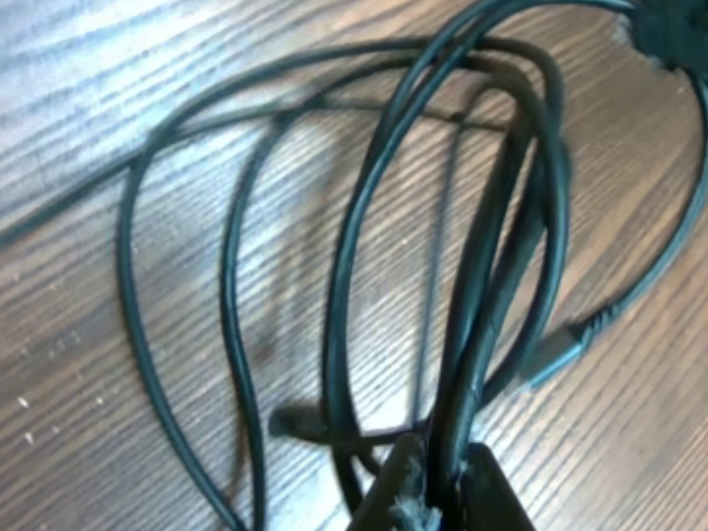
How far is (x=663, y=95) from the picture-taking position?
0.28m

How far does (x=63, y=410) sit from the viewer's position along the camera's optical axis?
0.682 feet

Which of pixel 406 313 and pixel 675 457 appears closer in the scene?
pixel 406 313

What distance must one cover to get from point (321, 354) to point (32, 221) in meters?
0.10

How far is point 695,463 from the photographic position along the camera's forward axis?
0.958ft

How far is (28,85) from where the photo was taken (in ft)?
0.66

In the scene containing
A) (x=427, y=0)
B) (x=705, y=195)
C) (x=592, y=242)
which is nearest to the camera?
(x=427, y=0)

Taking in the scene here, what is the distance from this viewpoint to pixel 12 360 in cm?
20.3

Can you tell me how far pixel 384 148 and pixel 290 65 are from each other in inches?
1.69

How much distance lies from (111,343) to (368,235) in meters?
0.09

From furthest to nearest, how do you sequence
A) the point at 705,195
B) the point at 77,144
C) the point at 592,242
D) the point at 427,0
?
the point at 705,195 → the point at 592,242 → the point at 427,0 → the point at 77,144

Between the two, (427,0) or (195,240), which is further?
(427,0)

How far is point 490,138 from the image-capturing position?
249 mm

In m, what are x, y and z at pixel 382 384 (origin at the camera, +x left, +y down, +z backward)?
(-0.011, 0.044, -0.240)

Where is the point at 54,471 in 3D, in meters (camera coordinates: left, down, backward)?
(0.088, 0.061, -0.208)

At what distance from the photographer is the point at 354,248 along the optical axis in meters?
0.23

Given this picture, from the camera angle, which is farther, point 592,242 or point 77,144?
point 592,242

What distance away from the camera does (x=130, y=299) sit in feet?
0.69

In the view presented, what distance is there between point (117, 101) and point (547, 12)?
0.17 meters

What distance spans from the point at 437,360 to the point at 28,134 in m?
0.15

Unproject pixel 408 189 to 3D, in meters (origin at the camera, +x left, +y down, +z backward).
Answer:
(-0.021, -0.028, -0.239)

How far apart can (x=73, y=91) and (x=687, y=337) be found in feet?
0.89

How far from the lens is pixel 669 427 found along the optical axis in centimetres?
28.6
